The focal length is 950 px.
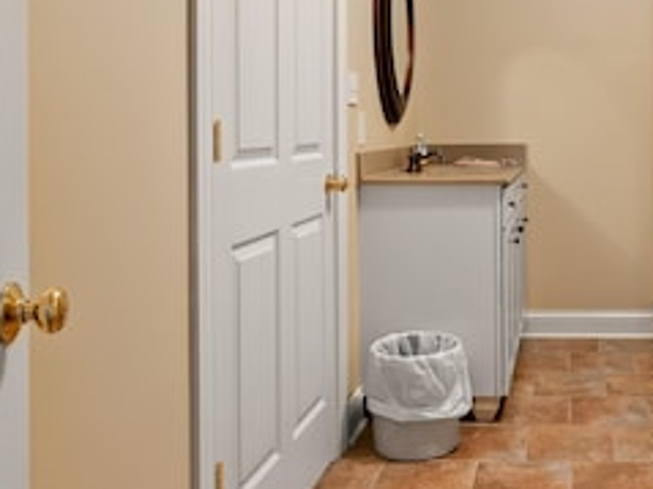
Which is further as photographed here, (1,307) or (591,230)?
(591,230)

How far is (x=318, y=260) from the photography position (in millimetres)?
2846

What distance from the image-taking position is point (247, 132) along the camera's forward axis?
225cm

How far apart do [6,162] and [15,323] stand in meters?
0.16

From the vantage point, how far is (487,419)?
11.2ft

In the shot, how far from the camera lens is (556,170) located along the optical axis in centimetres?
456

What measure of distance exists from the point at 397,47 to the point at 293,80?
5.01 feet

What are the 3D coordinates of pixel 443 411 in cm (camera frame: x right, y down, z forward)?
(38, 52, 307)

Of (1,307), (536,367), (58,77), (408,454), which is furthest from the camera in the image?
(536,367)

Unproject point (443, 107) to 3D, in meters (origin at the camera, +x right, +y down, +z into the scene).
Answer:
(0.57, -0.67, 4.65)

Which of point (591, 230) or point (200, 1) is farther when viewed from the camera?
point (591, 230)

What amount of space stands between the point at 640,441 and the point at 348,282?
1098 mm

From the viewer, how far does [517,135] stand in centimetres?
459

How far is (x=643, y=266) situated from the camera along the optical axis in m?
4.50

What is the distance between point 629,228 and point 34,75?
11.9ft

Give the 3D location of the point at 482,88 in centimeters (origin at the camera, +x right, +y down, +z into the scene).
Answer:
(76, -76, 460)

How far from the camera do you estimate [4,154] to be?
1050 mm

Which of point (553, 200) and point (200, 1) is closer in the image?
point (200, 1)

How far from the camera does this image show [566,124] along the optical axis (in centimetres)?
451

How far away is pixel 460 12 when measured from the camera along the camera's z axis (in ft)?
15.0

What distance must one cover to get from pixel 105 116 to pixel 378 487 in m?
1.66

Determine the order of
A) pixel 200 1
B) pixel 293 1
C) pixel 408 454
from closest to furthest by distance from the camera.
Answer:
pixel 200 1, pixel 293 1, pixel 408 454

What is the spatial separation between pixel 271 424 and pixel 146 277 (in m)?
0.81
